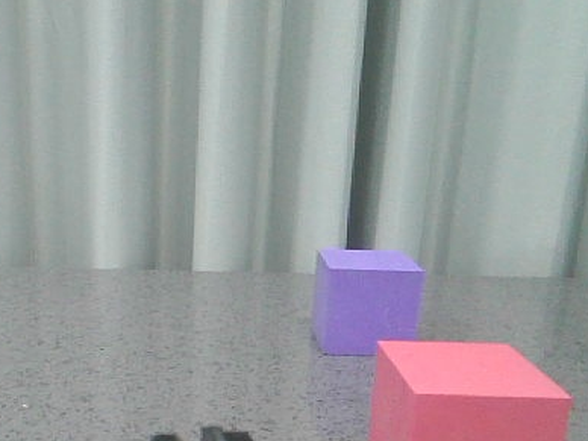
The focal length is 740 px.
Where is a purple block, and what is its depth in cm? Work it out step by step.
Pixel: (369, 290)
Edges: (314, 300), (419, 304)
Size in the image = √((419 − 314)² + (304 − 300)²) = 105 px
Physical size ≈ 6.8 cm
Distance from the camera = focal length × physical size / size in the image = 740 × 6.8 / 105 = 47.9 cm
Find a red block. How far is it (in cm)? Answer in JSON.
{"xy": [470, 419], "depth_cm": 28.4}
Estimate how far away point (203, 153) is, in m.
0.675
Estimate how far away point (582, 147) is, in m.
0.683
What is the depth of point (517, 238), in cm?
71.4
